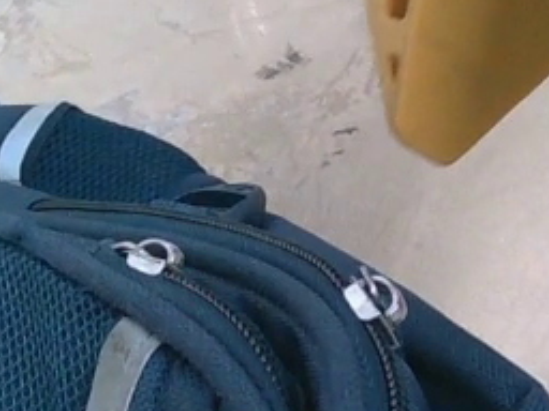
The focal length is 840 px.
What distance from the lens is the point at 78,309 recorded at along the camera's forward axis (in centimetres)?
12.9

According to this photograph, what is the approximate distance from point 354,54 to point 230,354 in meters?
0.368

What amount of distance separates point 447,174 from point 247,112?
0.382ft

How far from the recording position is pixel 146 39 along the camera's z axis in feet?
1.693

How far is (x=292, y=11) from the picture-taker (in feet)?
1.666

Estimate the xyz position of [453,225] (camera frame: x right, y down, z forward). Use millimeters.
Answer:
(75, 9, 350)

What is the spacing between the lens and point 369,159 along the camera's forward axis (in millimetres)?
393

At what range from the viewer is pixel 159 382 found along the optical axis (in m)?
0.116

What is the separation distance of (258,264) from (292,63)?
357 mm

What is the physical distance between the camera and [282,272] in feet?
0.392

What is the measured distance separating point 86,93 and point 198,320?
15.26 inches

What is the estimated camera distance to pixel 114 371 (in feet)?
0.392

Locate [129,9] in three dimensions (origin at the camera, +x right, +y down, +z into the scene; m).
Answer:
(-0.090, -0.121, 0.548)

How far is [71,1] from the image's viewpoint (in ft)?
1.881

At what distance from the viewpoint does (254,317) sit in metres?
0.117

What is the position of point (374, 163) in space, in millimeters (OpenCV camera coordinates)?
(46, -18, 390)
